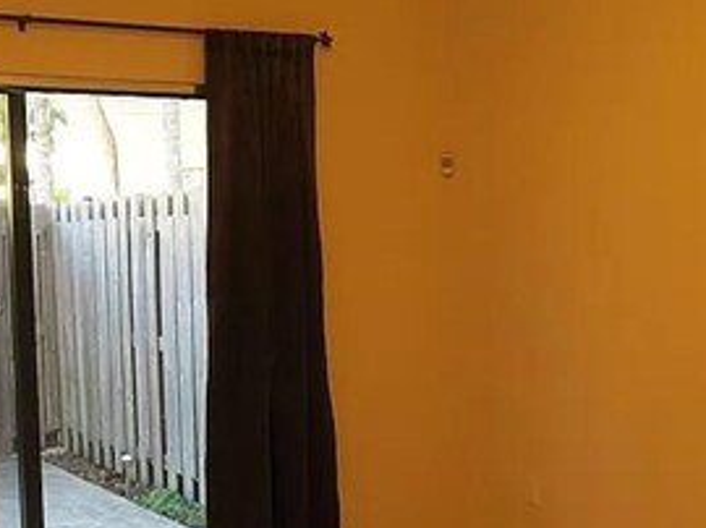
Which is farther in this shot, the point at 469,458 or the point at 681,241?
the point at 469,458

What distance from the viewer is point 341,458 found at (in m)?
4.62

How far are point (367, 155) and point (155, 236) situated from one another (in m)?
0.85

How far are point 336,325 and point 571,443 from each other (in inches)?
39.0

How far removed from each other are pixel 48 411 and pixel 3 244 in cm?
58

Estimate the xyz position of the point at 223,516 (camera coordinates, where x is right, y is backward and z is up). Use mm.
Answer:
(-443, -4286, -878)

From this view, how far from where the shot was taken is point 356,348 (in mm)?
4654

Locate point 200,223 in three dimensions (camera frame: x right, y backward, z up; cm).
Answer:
(-53, -441, 14)

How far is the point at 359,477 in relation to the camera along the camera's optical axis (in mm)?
4666

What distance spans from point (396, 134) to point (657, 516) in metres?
1.77

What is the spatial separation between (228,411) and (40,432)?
0.61m

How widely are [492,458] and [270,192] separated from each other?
1.33 m

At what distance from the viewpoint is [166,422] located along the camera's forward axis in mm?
4487

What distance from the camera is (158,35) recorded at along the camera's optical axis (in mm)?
4254

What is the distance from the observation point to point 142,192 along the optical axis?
4.37 metres

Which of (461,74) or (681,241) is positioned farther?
(461,74)

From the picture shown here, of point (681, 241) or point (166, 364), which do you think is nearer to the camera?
point (681, 241)

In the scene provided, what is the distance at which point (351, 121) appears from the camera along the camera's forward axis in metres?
4.62

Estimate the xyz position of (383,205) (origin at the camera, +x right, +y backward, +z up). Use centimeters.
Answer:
(12, -471, 22)

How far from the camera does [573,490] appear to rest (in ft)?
14.0

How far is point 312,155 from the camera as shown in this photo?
14.5 feet
